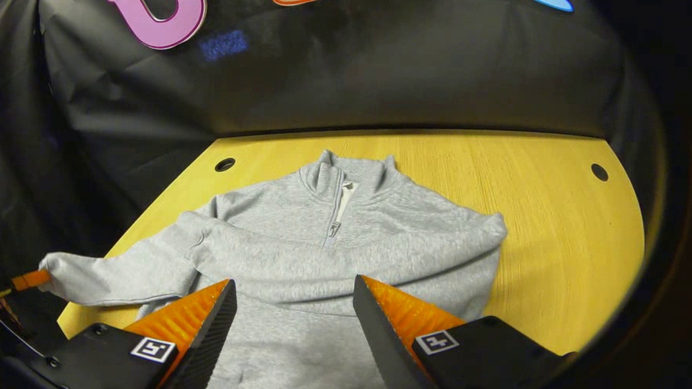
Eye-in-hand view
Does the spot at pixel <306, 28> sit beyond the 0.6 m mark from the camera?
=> no
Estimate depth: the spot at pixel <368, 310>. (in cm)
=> Its depth is about 11.9 cm.
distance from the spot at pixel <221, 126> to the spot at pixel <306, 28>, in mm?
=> It comes to 369 mm.
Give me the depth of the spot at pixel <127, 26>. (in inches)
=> Somewhere near 10.4 in.
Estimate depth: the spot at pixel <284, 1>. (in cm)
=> Roughly 31.2 cm from the viewpoint.
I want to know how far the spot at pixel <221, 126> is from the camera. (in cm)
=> Approximately 56.9 cm.
